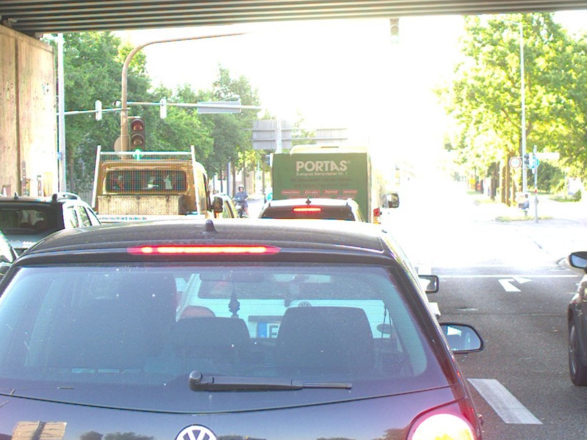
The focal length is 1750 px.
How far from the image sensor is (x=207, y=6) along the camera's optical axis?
111 ft

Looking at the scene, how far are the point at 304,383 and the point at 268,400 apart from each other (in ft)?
0.60

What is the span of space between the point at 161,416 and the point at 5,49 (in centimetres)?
2849

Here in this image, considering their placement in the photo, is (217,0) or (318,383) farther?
(217,0)

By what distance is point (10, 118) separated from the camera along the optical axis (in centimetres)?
3244

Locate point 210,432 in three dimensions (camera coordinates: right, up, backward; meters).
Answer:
(-0.20, -0.52, -4.31)

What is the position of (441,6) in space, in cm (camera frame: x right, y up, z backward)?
(288, 414, -3420)

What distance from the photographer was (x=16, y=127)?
32.9 m

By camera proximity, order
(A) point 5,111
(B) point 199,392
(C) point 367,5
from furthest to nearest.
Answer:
(C) point 367,5 > (A) point 5,111 > (B) point 199,392

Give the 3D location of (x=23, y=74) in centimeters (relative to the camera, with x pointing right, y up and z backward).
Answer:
(-521, 279, -3360)

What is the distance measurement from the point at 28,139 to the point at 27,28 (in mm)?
2172

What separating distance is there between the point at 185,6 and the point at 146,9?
0.77m

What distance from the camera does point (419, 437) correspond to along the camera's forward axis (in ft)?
14.6

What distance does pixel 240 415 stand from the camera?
441 cm

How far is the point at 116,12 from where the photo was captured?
113ft

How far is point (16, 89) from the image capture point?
3297cm

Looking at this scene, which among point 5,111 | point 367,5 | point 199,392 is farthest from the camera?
point 367,5

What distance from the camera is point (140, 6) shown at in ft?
109

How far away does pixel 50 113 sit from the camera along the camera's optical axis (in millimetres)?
35950

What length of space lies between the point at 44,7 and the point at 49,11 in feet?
3.01

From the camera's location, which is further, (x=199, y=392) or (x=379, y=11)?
(x=379, y=11)

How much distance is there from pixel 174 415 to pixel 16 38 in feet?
96.3

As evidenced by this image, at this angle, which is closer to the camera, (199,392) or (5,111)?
(199,392)
